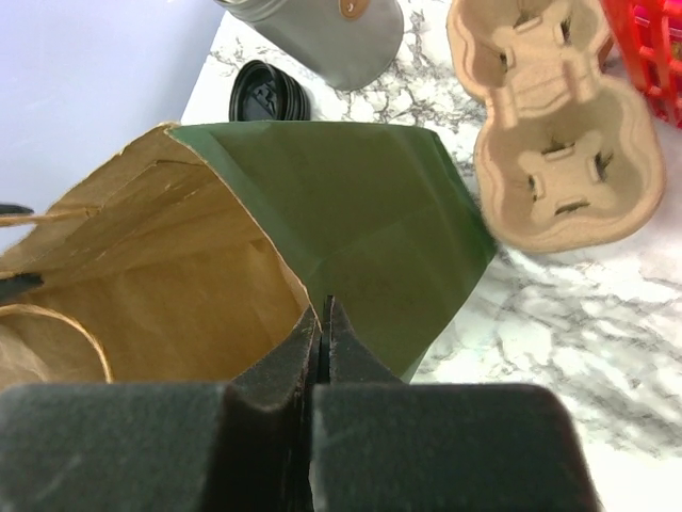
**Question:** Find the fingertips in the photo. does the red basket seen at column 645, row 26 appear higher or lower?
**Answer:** higher

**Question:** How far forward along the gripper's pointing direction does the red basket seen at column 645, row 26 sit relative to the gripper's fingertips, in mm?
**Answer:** about 107 millimetres

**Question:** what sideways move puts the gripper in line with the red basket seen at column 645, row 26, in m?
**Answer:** right: 0.135 metres

